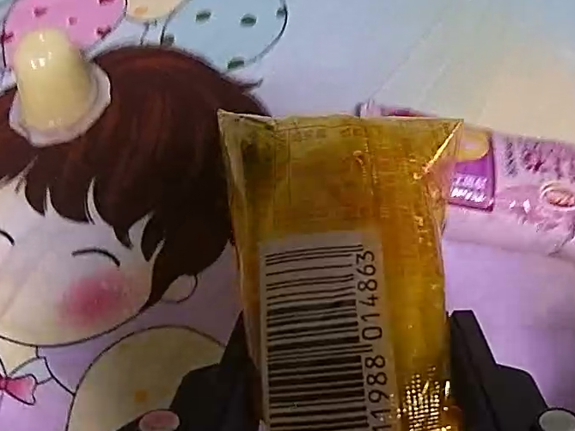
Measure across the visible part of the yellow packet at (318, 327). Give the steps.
True size: about 4.0 cm
Edges: (246, 328), (447, 327)
Apparent size = sqrt((447 - 246)^2 + (328 - 327)^2) = 201 px
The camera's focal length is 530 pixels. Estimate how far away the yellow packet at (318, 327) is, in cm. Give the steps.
Depth = focal length * true size / apparent size = 530 * 4.0 / 201 = 10.5 cm
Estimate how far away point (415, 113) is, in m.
0.23
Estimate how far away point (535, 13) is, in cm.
29.5
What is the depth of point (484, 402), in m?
0.09
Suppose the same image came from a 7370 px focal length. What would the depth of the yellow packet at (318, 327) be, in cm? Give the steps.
Depth = focal length * true size / apparent size = 7370 * 4.0 / 201 = 146.7 cm
